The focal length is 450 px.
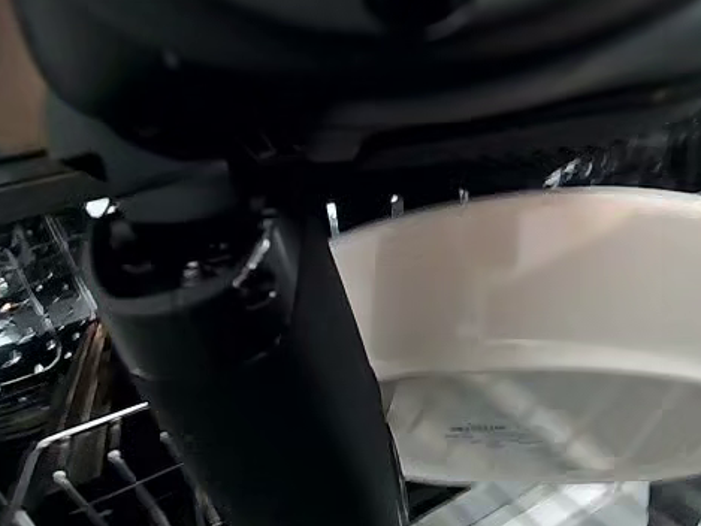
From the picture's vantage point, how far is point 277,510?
0.069 meters

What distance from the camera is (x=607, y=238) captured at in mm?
101

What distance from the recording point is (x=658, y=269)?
107 mm

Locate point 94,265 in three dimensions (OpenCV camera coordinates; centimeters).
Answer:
(-3.2, 0.0, 5.9)

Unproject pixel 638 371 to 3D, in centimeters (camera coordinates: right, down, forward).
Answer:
(7.2, 2.7, 10.7)

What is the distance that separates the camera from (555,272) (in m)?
0.101

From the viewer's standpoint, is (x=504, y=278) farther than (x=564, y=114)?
Yes

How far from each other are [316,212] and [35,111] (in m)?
0.154

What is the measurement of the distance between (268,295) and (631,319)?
0.311 feet

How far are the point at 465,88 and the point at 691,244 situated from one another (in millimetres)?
89

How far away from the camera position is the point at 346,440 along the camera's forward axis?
0.068m

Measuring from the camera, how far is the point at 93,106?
5.3 centimetres

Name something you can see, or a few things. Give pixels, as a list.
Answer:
- wire dishwasher rack (108,499)
- shallow white ceramic dish (577,326)

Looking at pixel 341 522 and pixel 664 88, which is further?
pixel 341 522

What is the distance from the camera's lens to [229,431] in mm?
62

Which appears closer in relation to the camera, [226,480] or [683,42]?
[683,42]

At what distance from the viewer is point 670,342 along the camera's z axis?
109 millimetres
